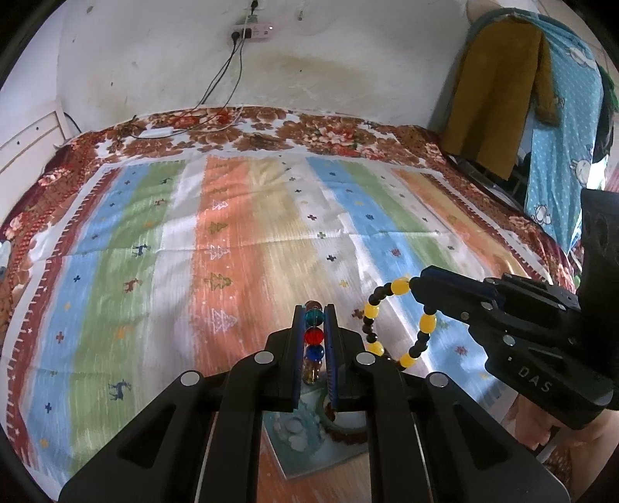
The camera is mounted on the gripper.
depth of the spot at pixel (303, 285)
35.8 centimetres
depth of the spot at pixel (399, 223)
54.2 centimetres
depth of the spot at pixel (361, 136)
95.8 centimetres
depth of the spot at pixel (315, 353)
11.4 centimetres
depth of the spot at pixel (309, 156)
74.2 centimetres
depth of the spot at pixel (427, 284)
12.8 centimetres
